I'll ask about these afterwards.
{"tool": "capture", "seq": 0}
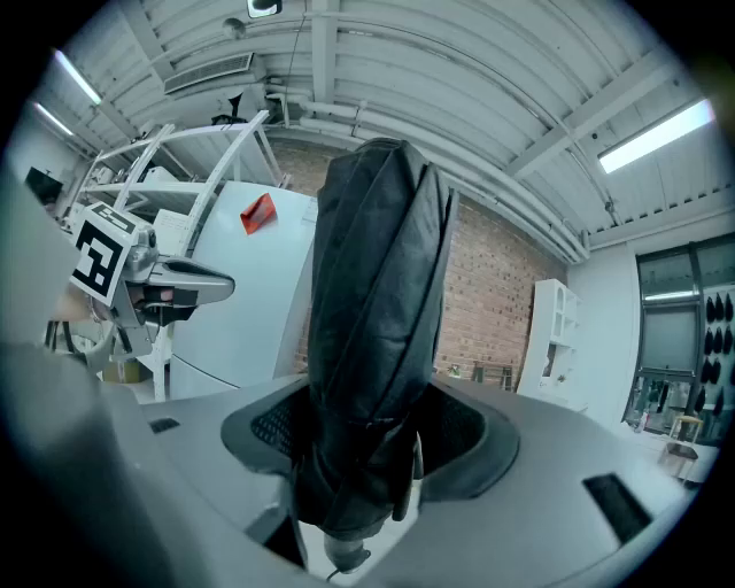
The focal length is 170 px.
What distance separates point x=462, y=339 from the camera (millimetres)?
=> Roughly 1376 millimeters.
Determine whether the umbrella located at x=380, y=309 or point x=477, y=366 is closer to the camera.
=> The umbrella located at x=380, y=309.
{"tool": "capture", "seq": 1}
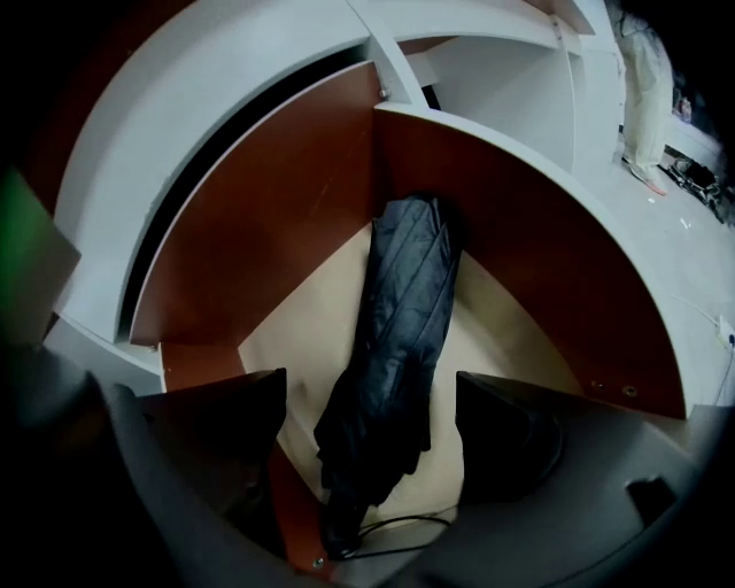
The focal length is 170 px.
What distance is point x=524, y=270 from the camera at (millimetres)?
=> Roughly 90 millimeters.
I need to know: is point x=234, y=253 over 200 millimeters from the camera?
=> No.
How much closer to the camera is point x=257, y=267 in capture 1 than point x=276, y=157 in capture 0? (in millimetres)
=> 1145 millimeters.
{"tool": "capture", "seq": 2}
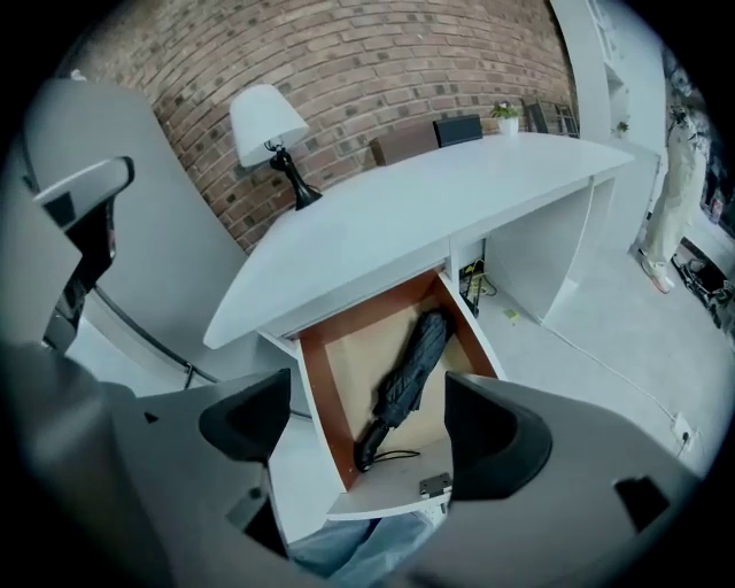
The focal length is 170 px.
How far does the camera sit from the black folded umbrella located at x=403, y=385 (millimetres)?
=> Roughly 263 millimeters.
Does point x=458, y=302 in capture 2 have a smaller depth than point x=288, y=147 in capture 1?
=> No.
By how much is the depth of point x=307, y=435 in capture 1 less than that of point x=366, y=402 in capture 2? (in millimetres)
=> 174 millimeters.
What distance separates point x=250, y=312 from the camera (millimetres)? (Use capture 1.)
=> Roughly 161 millimeters.
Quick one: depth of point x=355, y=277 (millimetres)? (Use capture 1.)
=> Roughly 160 millimeters.
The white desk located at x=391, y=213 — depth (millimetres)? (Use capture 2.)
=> Roughly 217 millimeters.
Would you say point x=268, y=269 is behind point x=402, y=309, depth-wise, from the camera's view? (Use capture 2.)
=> No.
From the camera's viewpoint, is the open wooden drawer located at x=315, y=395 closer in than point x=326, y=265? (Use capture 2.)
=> No.
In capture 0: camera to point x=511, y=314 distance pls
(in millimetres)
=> Roughly 1484 millimeters.
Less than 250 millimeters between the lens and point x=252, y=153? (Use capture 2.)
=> No.
